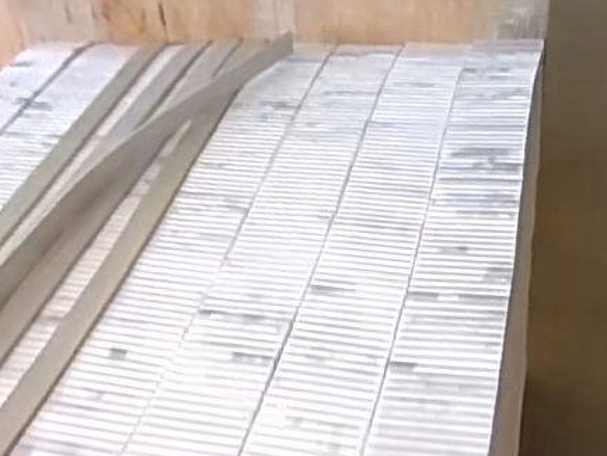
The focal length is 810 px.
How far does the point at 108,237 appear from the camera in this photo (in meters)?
0.966

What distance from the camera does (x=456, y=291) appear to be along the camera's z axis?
801 mm

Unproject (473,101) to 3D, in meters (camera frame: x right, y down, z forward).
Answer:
(0.225, -0.167, 1.067)

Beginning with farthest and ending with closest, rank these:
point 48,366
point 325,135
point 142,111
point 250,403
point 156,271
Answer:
point 142,111
point 325,135
point 156,271
point 48,366
point 250,403

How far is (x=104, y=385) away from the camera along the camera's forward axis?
2.600 ft

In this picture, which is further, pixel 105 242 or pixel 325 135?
pixel 325 135

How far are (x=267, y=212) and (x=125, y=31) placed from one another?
0.589 meters

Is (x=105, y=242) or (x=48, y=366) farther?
(x=105, y=242)

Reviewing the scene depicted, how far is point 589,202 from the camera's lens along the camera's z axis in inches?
86.85

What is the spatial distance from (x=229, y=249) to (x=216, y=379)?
0.629 feet

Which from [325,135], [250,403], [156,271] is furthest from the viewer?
[325,135]

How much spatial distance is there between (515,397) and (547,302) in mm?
724

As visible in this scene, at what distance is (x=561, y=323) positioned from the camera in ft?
6.569

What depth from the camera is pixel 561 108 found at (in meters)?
2.414

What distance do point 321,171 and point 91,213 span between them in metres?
0.281

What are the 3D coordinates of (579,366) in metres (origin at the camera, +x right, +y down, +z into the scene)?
(0.680, 0.342, 1.942)

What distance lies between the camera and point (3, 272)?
93.1cm

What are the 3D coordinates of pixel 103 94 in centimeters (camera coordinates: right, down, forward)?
(-30.3, -20.2, 126.8)

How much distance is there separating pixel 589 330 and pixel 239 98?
1.209 meters

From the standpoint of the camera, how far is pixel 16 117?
124.4 centimetres

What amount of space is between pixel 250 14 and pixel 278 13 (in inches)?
1.93

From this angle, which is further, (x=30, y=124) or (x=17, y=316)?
(x=30, y=124)

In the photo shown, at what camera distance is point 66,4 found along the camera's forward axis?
4.566ft
